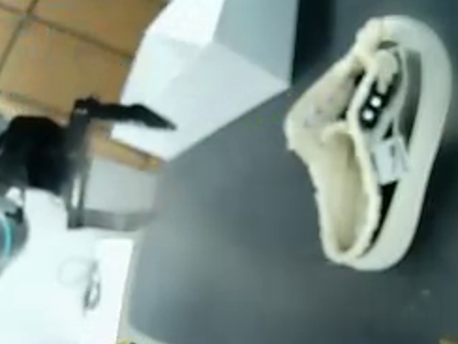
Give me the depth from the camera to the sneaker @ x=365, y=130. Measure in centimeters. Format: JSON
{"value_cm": 30.9}
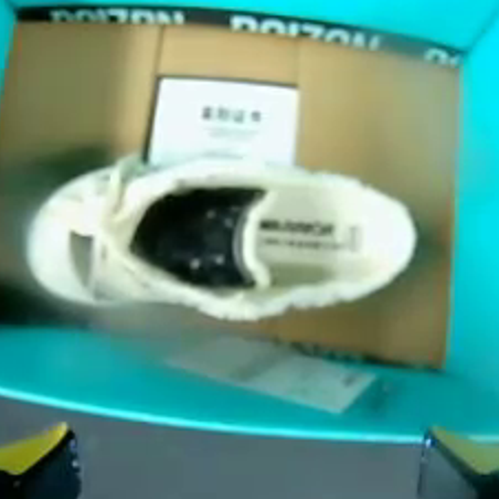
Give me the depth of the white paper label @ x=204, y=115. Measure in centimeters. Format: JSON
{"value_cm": 34.0}
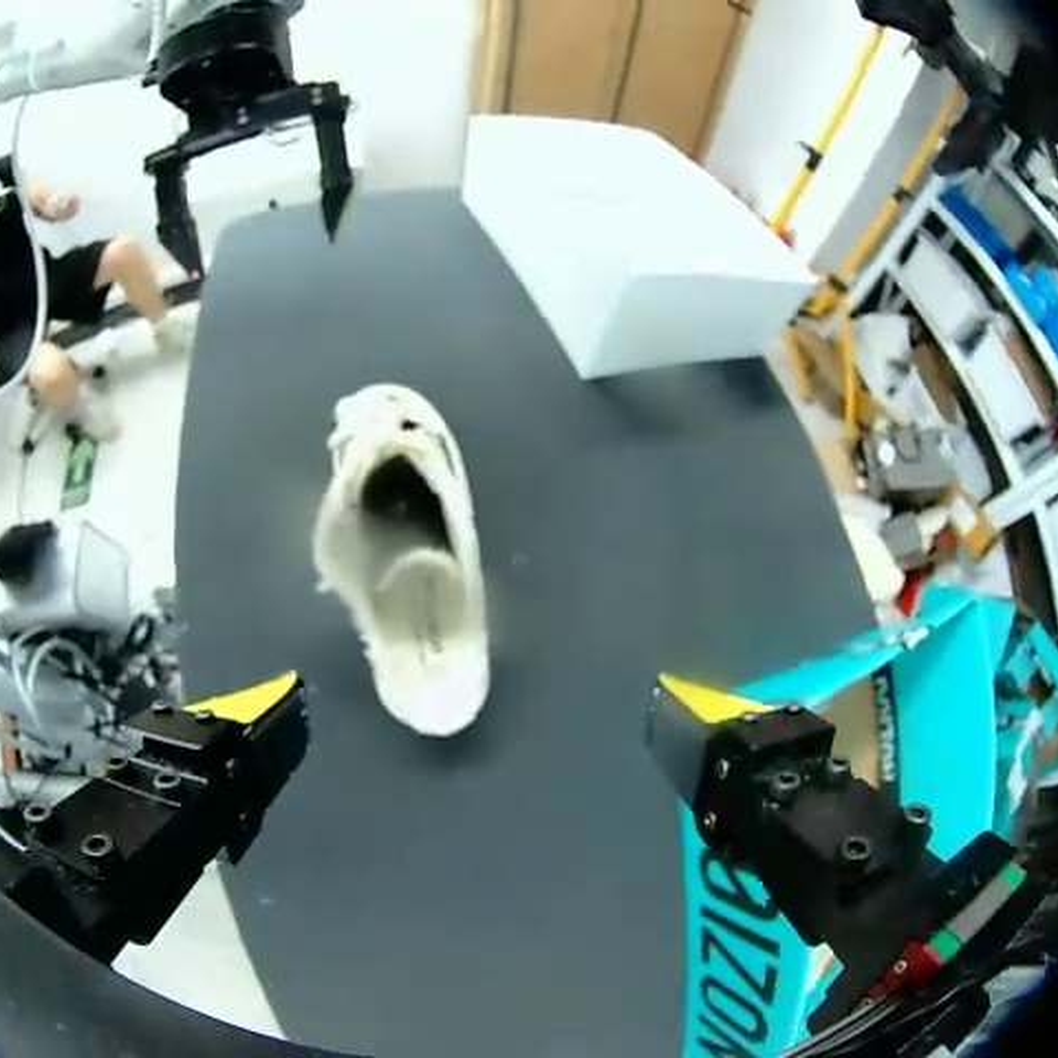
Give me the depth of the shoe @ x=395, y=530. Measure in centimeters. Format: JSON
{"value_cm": 29.7}
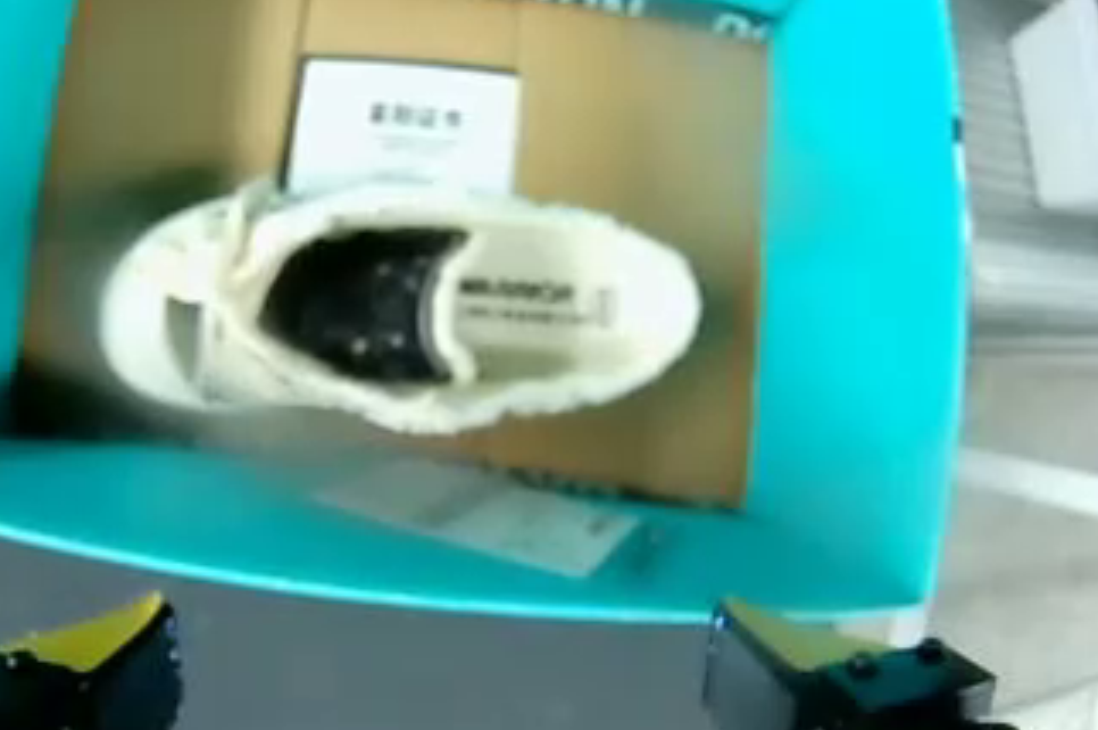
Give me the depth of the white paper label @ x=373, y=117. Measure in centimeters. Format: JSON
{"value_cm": 34.0}
